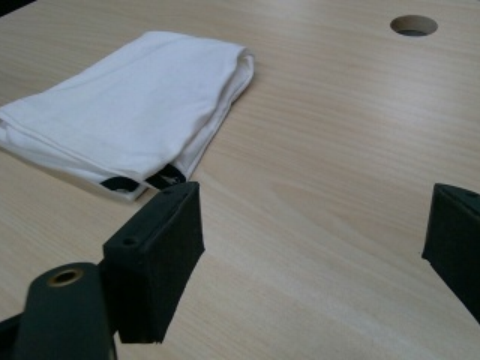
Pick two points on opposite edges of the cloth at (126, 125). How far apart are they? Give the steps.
Real size ≈ 19.5 cm
Endpoints: (46, 167), (252, 62)
Size in the image = √((252 - 46)² + (167 - 62)²) = 231 px
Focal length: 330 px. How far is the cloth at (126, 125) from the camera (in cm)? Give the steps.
Distance = focal length × real size / size in the image = 330 × 19.5 / 231 = 27.9 cm
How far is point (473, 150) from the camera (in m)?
0.238
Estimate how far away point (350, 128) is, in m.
0.265
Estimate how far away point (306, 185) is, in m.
0.231
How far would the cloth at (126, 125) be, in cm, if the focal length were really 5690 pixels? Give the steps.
Distance = focal length × real size / size in the image = 5690 × 19.5 / 231 = 480.3 cm
